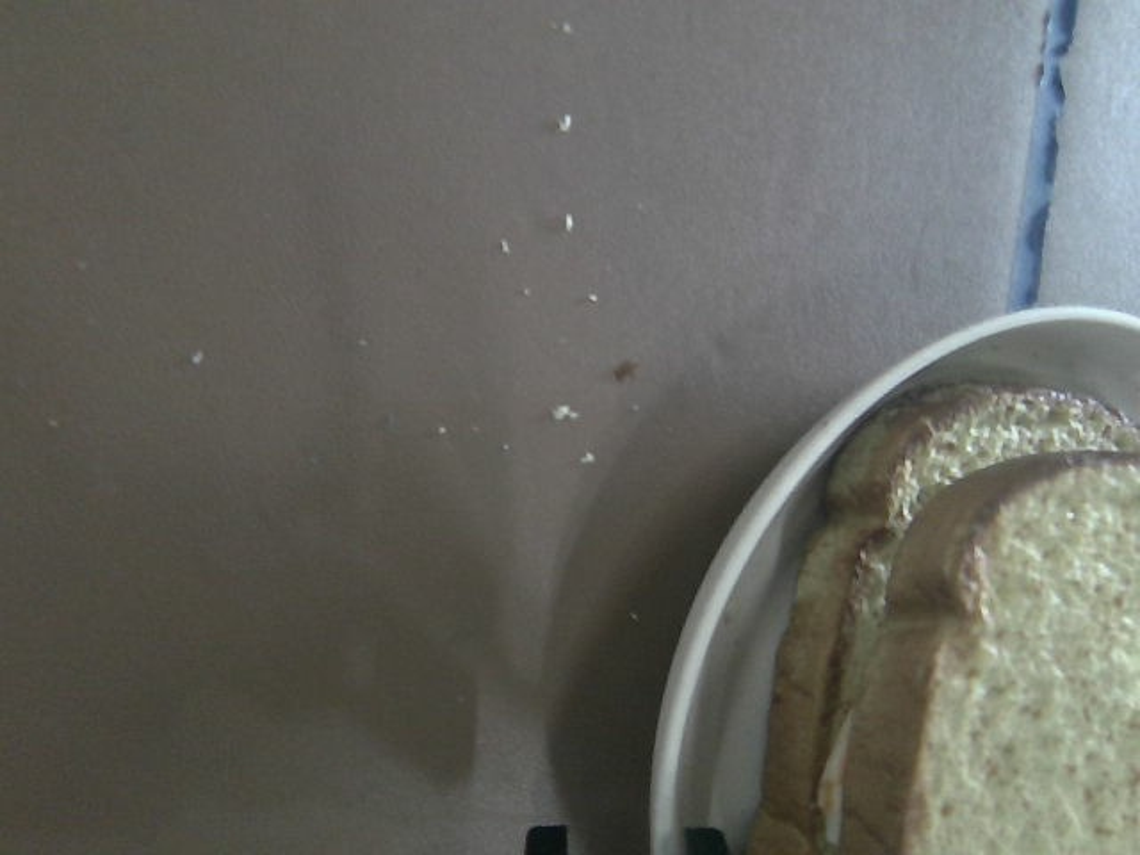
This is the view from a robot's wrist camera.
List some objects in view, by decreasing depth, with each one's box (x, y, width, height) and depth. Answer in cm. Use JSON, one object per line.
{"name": "white bowl", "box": [650, 308, 490, 547], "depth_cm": 17.8}
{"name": "bread slice", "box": [750, 385, 390, 470], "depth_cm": 17.0}
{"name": "bread slice", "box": [841, 452, 299, 403], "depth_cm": 14.5}

